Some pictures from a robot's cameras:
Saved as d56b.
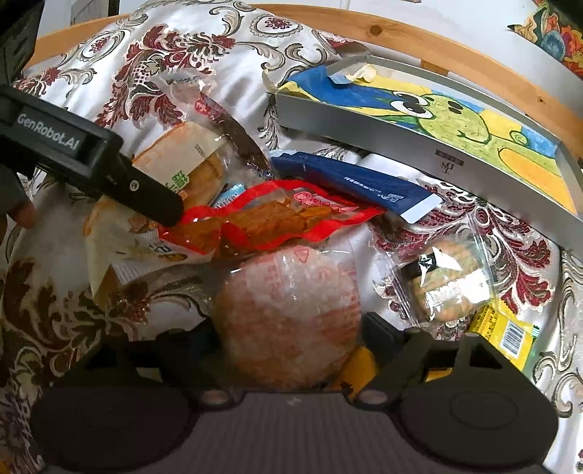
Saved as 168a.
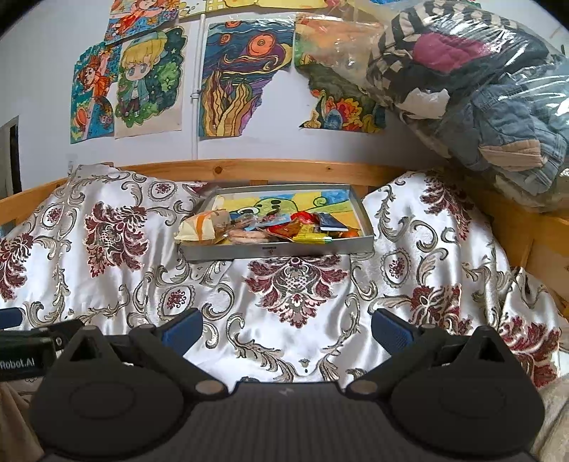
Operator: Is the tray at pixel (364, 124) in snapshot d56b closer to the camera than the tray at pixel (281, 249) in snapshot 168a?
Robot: yes
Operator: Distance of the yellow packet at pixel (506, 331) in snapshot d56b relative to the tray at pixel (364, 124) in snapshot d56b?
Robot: approximately 18.4 cm
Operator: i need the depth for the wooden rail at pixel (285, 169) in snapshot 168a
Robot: approximately 64.4 cm
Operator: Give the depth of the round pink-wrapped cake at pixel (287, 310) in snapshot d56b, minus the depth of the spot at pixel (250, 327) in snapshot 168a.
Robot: -24.9 cm
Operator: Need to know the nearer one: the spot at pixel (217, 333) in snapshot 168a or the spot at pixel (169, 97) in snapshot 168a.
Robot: the spot at pixel (217, 333) in snapshot 168a
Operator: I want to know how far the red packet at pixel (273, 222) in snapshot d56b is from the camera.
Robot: approximately 13.7 cm
